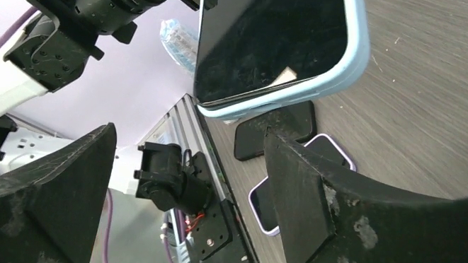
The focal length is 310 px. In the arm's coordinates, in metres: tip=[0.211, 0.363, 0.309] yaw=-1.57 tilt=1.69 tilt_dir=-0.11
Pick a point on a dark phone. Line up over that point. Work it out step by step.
Dark phone: at (291, 119)
Going straight down, the gripper lands: below the image
Offset right in the image ~ -0.053 m
Offset up in the image ~ 0.241 m
Image right, in the arm's axes = (cos(yaw), sin(yaw)) = (cos(-1.57), sin(-1.57)) = (0.001, -1.000)
Image up, in the arm's axes = (-sin(yaw), cos(yaw)) = (1.000, 0.001)
Move = offset right * image right + offset up * image up = -0.053 * (0.001, -1.000) + 0.241 * (1.000, 0.001) = (0.241, 0.053) m
Target = tip + move = (0.211, 0.363) + (0.241, 0.053) = (0.452, 0.416) m
Length of the move = sqrt(0.241**2 + 0.053**2) = 0.247 m
Lined up to begin with (within 0.02 m)? 0.247 >= 0.02, so no
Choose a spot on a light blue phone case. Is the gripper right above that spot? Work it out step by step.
Light blue phone case: at (341, 76)
Going straight down, the gripper lands: below the image
Offset right in the image ~ 0.073 m
Offset up in the image ~ -0.024 m (measured in the arm's xy plane; from this camera angle, the point appears above the landing spot)
Image right, in the arm's axes = (cos(yaw), sin(yaw)) = (cos(-1.57), sin(-1.57)) = (0.001, -1.000)
Image up, in the arm's axes = (-sin(yaw), cos(yaw)) = (1.000, 0.001)
Move = offset right * image right + offset up * image up = 0.073 * (0.001, -1.000) + (-0.024) * (1.000, 0.001) = (-0.024, -0.073) m
Target = tip + move = (0.211, 0.363) + (-0.024, -0.073) = (0.187, 0.290) m
Length of the move = sqrt((-0.024)**2 + (-0.073)**2) = 0.077 m
Lined up (within 0.02 m)? 0.077 >= 0.02, so no
